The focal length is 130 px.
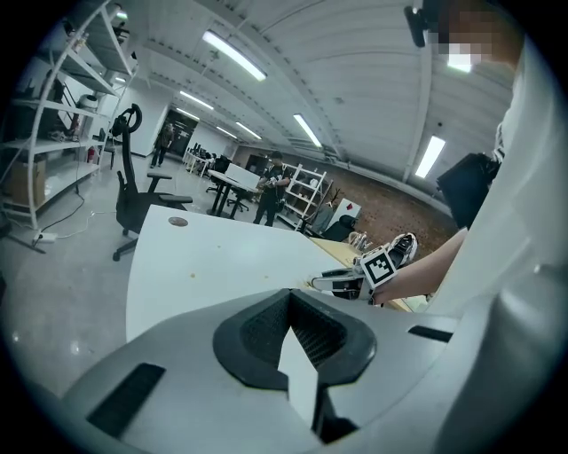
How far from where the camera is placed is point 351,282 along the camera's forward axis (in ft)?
0.907

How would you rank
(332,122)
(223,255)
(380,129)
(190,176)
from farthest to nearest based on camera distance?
(190,176) → (332,122) → (380,129) → (223,255)

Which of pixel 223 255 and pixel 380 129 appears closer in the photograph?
pixel 223 255

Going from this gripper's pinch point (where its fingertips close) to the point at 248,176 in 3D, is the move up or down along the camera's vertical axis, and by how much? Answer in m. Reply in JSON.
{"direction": "up", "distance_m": 0.870}

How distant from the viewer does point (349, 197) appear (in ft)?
12.560

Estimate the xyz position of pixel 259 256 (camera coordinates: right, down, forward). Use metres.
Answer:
(-0.080, 0.093, 0.389)

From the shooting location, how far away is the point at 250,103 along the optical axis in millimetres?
2876

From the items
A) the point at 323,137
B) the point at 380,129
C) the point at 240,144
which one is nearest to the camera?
the point at 380,129

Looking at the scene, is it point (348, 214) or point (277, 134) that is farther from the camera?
point (277, 134)

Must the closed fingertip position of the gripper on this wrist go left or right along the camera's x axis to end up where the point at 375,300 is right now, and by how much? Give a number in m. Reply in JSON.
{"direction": "right", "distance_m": 0.201}

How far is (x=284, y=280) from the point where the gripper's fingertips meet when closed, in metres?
0.245

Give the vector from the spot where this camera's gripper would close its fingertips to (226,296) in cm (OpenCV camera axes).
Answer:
(-11.3, 7.2, 9.9)

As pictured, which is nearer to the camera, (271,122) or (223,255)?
(223,255)

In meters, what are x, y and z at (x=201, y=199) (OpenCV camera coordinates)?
(-1.968, -0.614, 2.794)

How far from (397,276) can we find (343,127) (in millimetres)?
3462

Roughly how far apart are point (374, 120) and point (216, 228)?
304.9 centimetres

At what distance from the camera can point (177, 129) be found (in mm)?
4137

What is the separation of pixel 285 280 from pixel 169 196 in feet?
3.028

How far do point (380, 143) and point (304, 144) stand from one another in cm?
244.9

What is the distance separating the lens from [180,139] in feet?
14.451

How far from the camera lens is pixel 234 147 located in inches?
208.55

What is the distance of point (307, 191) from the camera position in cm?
425.3

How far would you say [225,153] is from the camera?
17.224 feet

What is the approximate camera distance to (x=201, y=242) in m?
0.305

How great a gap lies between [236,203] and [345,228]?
2.017 meters

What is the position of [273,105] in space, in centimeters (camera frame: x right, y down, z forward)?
(-33.6, -314.9, 280.4)

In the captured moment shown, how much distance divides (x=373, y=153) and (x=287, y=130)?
283.4 centimetres
